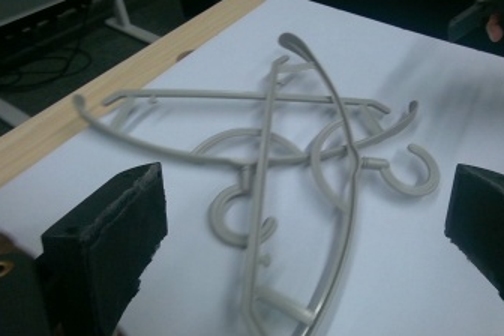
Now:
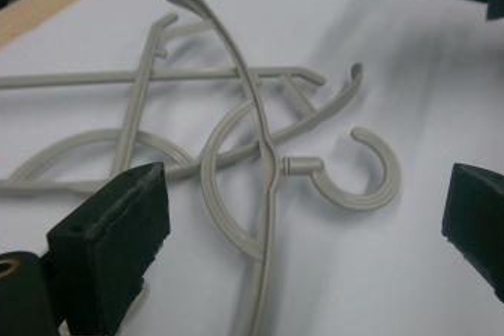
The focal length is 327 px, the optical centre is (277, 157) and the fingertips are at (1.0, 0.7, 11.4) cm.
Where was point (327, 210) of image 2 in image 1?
[389, 193]
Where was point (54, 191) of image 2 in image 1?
[218, 161]
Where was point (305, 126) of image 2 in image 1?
[376, 139]
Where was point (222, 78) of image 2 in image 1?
[318, 102]
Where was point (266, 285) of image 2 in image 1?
[352, 231]
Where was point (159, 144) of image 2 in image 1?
[281, 141]
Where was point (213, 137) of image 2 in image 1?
[317, 140]
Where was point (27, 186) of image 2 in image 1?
[202, 157]
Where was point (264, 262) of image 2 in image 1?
[351, 216]
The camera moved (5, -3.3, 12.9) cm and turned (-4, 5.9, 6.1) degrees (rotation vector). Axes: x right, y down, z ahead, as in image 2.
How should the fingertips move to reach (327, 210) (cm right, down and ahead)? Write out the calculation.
Match in image 1: (389, 193)
Lens distortion: small
With the camera's turn undone = (389, 193) rotated by (4, -5.9, -6.1) degrees = (354, 159)
Parallax in y = 159 − 210 = -51 px
Pixels from centre = 159 − 157 = 2 px
Depth = (focal length × move down − pixels from centre × move ahead) ÷ parallax = (327 × (-3.3) − 2 × 12.9) ÷ (-51) = (-1079.1 − 25.8) ÷ (-51) = -1104.9 ÷ (-51) = 21.7 cm
Right of the camera = (x − centre x) × depth ÷ focal length = (327 − 277) × 21.7 ÷ 327 = 3.3 cm
Down from the camera = (y − centre y) × depth ÷ focal length = (210 − 157) × 21.7 ÷ 327 = 3.5 cm
From the fingertips = (right, down, depth) − fingertips = (3.3, 3.5, 21.7) − (1.0, 0.7, 11.4) = (2.3, 2.8, 10.3) cm
Would closing now pinch that exact spot? no
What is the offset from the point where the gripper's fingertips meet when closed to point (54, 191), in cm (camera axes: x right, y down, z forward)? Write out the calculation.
Match in image 1: (218, 161)
Lens distortion: small
With the camera's turn undone = (218, 161) rotated by (4, -5.9, -6.1) degrees = (182, 146)
Parallax in x = 182 − 54 = 128 px
Pixels from centre = 182 − 277 = -95 px
Depth = (focal length × move right − pixels from centre × move ahead) ÷ parallax = (327 × 5 − (-95) × 12.9) ÷ 128 = (1635 − (-1225.5)) ÷ 128 = 2860.5 ÷ 128 = 22.3 cm
Right of the camera ≈ -15.4 cm
Down from the camera ≈ 2.3 cm
From the fingertips = (right, down, depth) − fingertips = (-15.4, 2.3, 22.3) − (1.0, 0.7, 11.4) = (-16.4, 1.6, 10.9) cm
Would closing now pinch that exact spot? no
